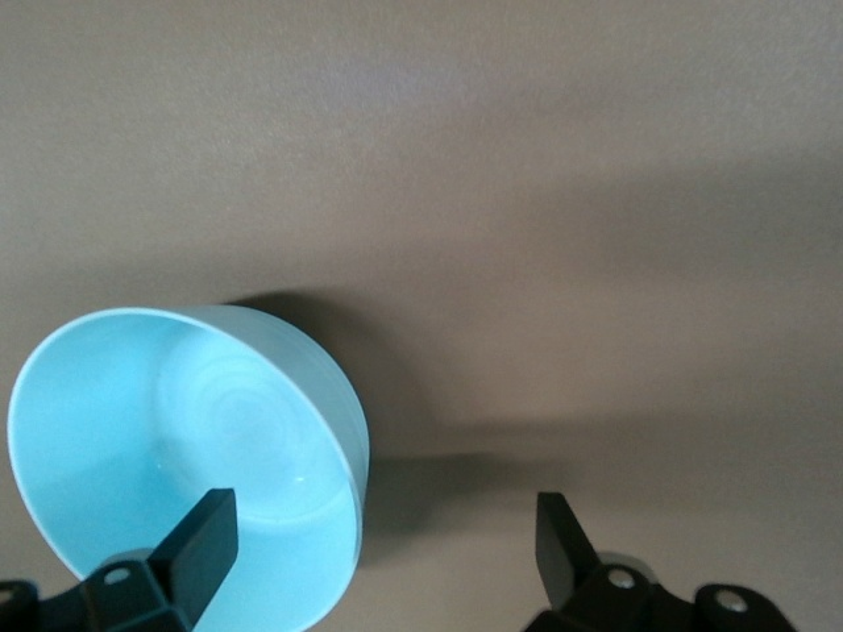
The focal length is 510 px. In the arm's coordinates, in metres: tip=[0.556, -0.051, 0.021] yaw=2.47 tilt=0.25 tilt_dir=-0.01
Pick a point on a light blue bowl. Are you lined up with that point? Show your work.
Light blue bowl: pixel (145, 408)
Spot straight below the gripper: (408, 462)
Gap right in the image ≈ -0.107 m
Gap up in the image ≈ 0.014 m
Image right, in the arm's axes = (cos(yaw), sin(yaw)) = (cos(2.47), sin(2.47)) = (-0.783, 0.622)
Image up, in the arm's axes = (-sin(yaw), cos(yaw)) = (-0.622, -0.783)
Move = gap right * image right + gap up * image up = -0.107 * (-0.783, 0.622) + 0.014 * (-0.622, -0.783) = (0.075, -0.078) m
Goal = tip + move = (0.556, -0.051) + (0.075, -0.078) = (0.631, -0.129) m
Distance to move = sqrt(0.075^2 + (-0.078)^2) = 0.108 m
Lined up (within 0.02 m)? 0.108 >= 0.02, so no
